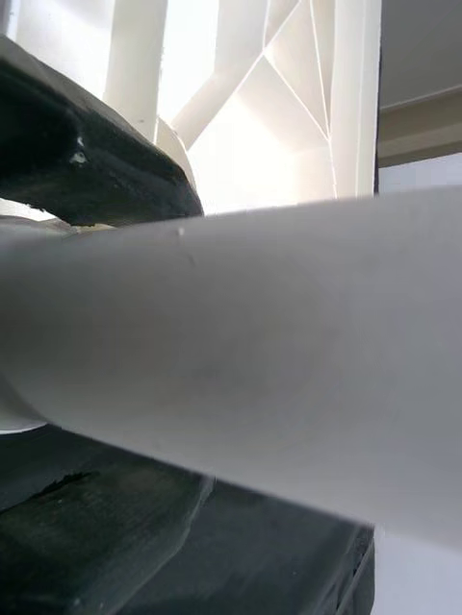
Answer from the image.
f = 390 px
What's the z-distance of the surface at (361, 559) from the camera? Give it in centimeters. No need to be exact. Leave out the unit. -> 42
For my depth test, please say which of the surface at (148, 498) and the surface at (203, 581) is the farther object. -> surface at (203, 581)
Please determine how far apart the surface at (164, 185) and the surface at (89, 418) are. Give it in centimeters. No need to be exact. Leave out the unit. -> 4
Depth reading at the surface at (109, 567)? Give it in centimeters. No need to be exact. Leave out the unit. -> 6
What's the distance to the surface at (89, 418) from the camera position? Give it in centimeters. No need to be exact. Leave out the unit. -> 6
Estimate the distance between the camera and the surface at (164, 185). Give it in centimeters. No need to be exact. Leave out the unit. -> 7
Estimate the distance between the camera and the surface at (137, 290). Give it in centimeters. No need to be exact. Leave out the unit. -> 6
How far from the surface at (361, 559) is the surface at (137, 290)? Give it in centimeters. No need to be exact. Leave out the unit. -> 48
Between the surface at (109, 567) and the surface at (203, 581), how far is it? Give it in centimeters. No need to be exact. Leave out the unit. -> 15
